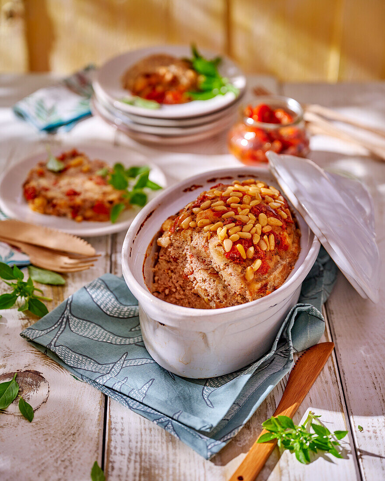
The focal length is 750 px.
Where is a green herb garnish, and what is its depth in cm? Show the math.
Location: (302, 436)
Edges: (263, 426), (339, 444)
Apparent size = √((339 - 263)² + (444 - 426)²) = 78 px
True size ≈ 6.5 cm
Depth = focal length × true size / apparent size = 750 × 6.5 / 78 = 62.5 cm
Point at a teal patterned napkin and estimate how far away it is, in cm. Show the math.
Location: (158, 390)
Edges: (23, 335), (290, 366)
Apparent size = √((290 - 23)² + (366 - 335)²) = 269 px
True size ≈ 24.5 cm
Depth = focal length × true size / apparent size = 750 × 24.5 / 269 = 68.3 cm
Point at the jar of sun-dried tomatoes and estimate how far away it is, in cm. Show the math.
Location: (269, 130)
Edges: (227, 144), (302, 118)
Apparent size = √((302 - 227)² + (144 - 118)²) = 79 px
True size ≈ 9.8 cm
Depth = focal length × true size / apparent size = 750 × 9.8 / 79 = 93.0 cm
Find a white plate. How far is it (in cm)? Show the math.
Location: (164, 111)
Edges: (95, 80), (244, 88)
Apparent size = √((244 - 95)² + (88 - 80)²) = 149 px
True size ≈ 20.9 cm
Depth = focal length × true size / apparent size = 750 × 20.9 / 149 = 105.2 cm
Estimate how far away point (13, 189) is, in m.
0.89
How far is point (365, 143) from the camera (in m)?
0.98
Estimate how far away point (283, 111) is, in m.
0.96
